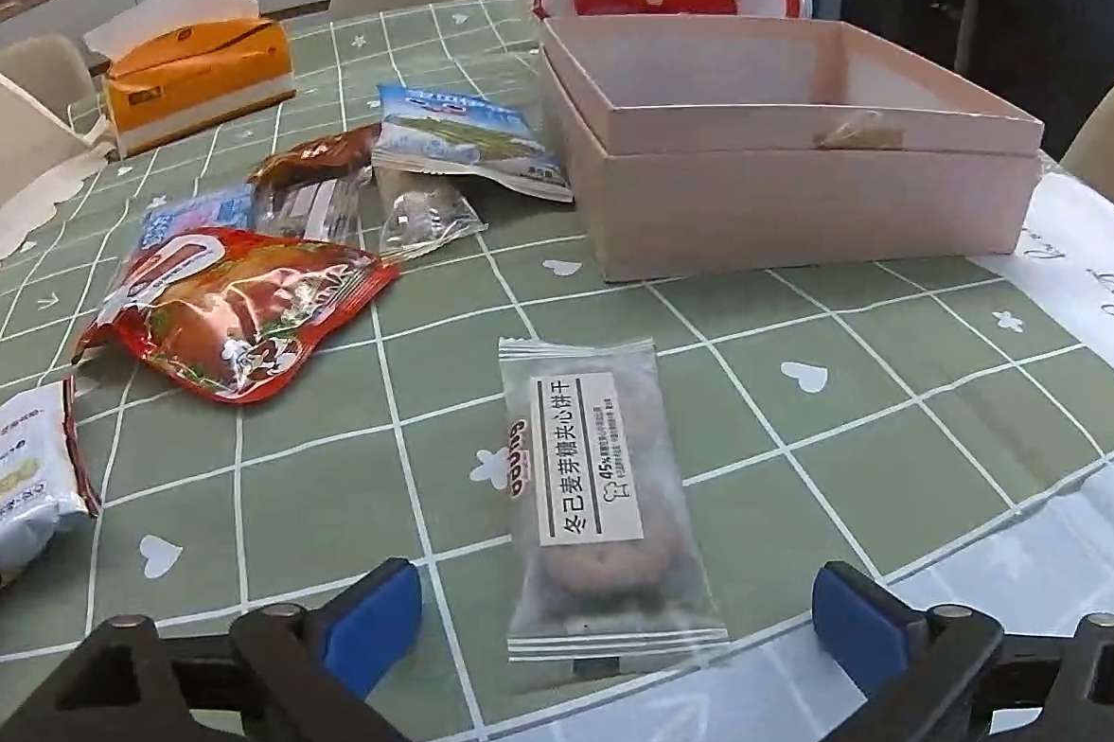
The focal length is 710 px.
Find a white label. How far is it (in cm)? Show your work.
Position in the image: (597, 497)
Edge pixels: (528, 465), (627, 452)
Apparent span = √((627 - 528)² + (465 - 452)²) = 100 px
Real span ≈ 2.6 cm
Distance = focal length × real span / apparent span = 710 × 2.6 / 100 = 18.5 cm
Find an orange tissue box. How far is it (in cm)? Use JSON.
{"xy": [199, 75], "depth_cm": 43.0}
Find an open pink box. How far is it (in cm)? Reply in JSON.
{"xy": [795, 184], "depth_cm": 24.9}
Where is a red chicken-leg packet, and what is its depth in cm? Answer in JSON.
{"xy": [227, 307], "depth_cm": 22.5}
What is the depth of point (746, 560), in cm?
16.6
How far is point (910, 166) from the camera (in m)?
0.252
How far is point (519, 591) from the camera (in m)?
0.160
